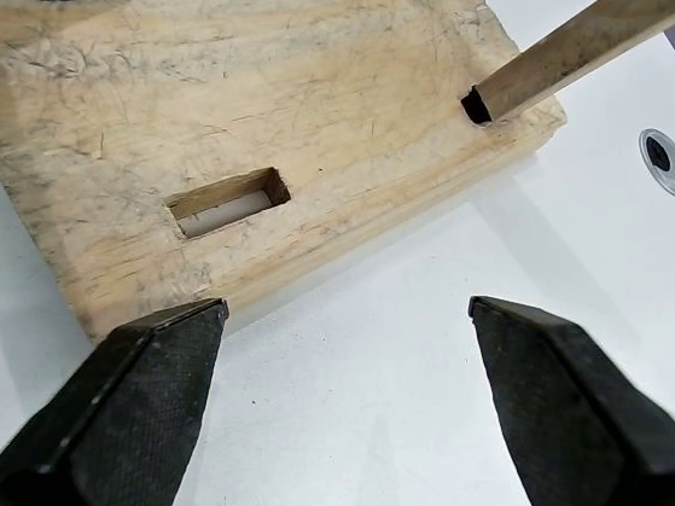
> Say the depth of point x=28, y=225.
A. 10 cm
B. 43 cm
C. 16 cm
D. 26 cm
A
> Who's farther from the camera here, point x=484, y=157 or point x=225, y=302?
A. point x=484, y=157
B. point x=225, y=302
A
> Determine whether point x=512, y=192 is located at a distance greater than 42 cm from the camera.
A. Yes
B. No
B
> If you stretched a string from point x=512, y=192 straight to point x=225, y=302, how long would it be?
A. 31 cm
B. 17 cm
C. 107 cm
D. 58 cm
B
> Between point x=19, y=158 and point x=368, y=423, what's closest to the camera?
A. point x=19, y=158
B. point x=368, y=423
A
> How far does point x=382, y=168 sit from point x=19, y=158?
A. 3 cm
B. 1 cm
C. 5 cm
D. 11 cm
D
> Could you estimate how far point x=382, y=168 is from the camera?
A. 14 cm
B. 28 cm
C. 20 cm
A
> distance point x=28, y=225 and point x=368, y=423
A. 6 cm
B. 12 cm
B
